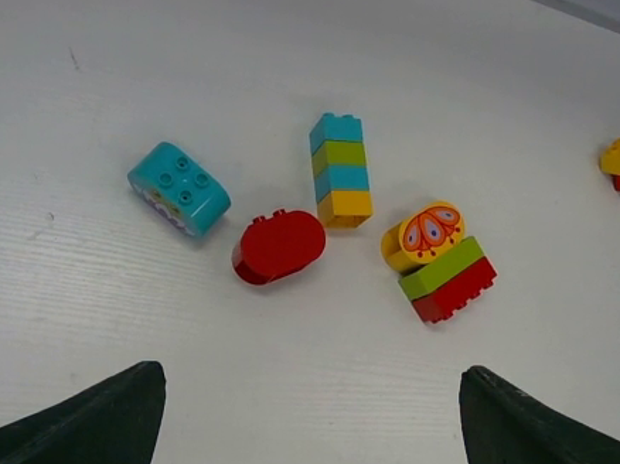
Prompt: To bring the red oval brick located at (280,246) to the yellow printed brick located at (429,231), is the motion to the right or to the left in the image?
Response: right

Prompt: So if the red oval brick located at (280,246) were to go to where the cyan brick located at (180,187) is, what's that move in the camera's left/right, up/down and forward/back? Roughly is fine.
Response: 6 cm left; 4 cm up; 2 cm back

Prompt: For grasp planning: is the width of the red oval brick located at (280,246) more than 11 cm?
Response: no

Prompt: I'm curious, is the cyan brick located at (180,187) wider than 9.4 cm?
Response: no

